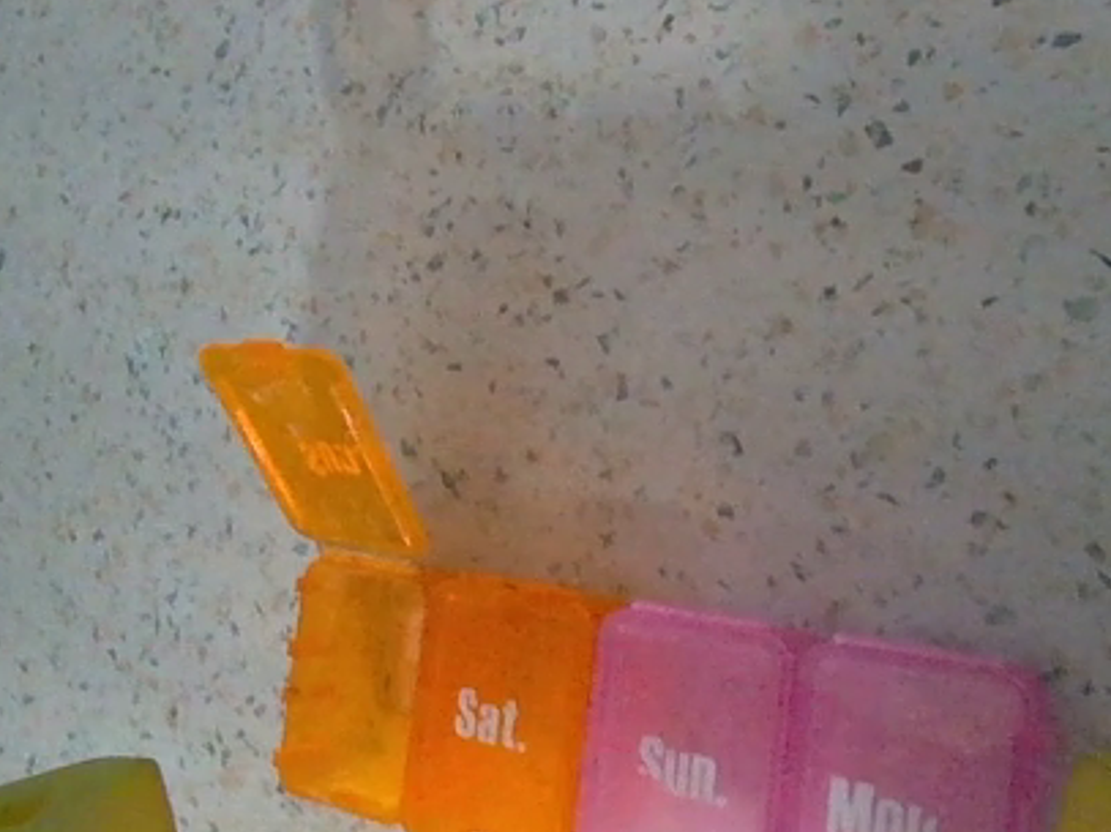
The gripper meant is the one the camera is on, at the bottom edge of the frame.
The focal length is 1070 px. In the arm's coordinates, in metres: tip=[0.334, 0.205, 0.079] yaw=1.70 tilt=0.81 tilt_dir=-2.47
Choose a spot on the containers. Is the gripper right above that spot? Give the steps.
Containers: at (661, 773)
Going straight down, the gripper lands at: (790, 758)
Offset right in the picture ≈ -0.018 m
Offset up in the picture ≈ -0.003 m
Picture right, in the arm's axes = (cos(yaw), sin(yaw)) = (cos(1.70), sin(1.70)) = (-0.129, 0.992)
Picture up, in the arm's axes = (-sin(yaw), cos(yaw)) = (-0.992, -0.129)
Move = offset right × picture right + offset up × picture up = -0.018 × (-0.129, 0.992) + (-0.003) × (-0.992, -0.129) = (0.005, -0.017) m
New position = tip + move = (0.334, 0.205) + (0.005, -0.017) = (0.339, 0.188) m
Length of the move = √(0.005² + (-0.017)²) = 0.018 m
Lined up (within 0.02 m)? 0.018 < 0.02, so yes
